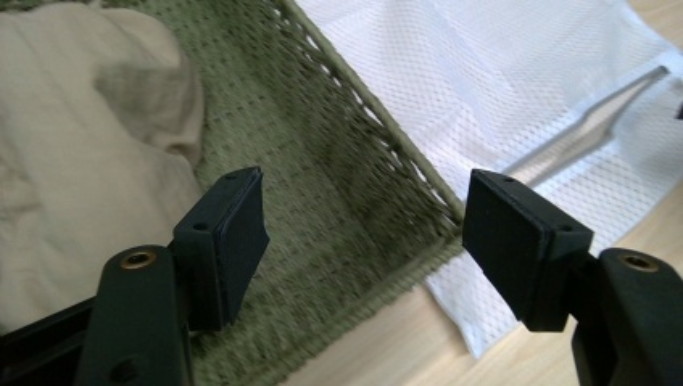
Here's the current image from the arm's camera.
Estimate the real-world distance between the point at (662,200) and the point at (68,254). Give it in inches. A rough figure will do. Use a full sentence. A string stretched from the point at (662,200) to the point at (68,254) would measure 17 in.
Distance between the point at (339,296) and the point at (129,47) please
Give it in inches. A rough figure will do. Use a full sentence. A string stretched from the point at (339,296) to the point at (129,47) would measure 8 in.
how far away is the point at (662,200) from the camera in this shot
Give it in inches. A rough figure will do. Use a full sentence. The camera is separated from the point at (662,200) by 12 in.
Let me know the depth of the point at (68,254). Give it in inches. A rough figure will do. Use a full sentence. The point at (68,254) appears at a camera distance of 7 in.
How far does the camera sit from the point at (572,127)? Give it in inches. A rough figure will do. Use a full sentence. Relative to the camera, the point at (572,127) sits at a depth of 12 in.
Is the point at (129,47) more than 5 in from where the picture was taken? yes
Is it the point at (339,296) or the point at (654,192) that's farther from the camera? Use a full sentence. Between the point at (654,192) and the point at (339,296), the one that lies farther from the camera is the point at (654,192).
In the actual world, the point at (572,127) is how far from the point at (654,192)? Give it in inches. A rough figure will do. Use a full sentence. The actual distance between the point at (572,127) and the point at (654,192) is close to 4 in.
